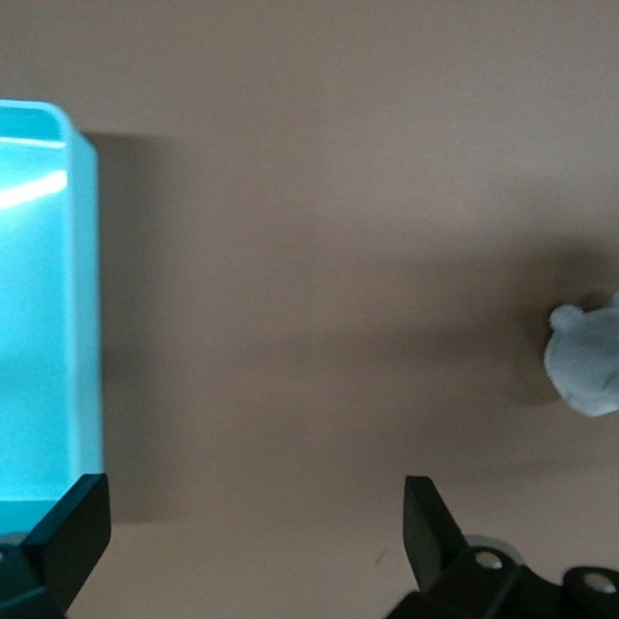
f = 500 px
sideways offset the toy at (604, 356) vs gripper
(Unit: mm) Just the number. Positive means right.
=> +263
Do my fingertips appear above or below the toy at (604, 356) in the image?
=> below
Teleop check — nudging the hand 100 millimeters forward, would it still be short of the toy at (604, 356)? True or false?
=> true
